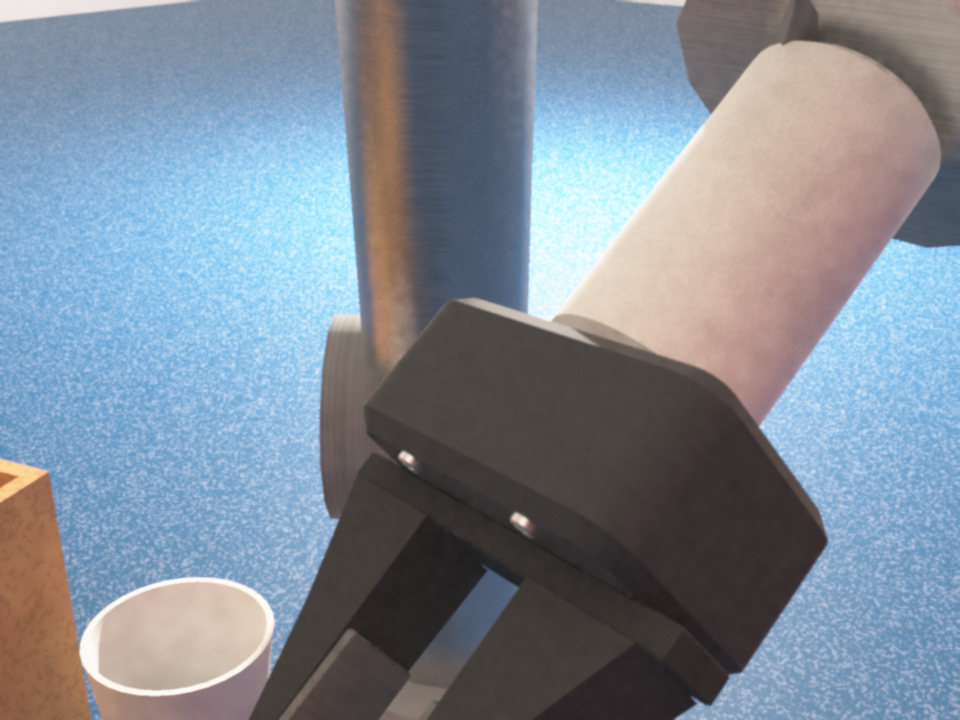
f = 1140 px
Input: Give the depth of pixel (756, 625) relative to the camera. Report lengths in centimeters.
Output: 18.4 centimeters
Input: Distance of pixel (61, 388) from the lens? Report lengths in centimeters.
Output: 102.6 centimeters
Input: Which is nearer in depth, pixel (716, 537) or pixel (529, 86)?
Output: pixel (716, 537)
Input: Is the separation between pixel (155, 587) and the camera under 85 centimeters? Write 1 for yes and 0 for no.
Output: 1
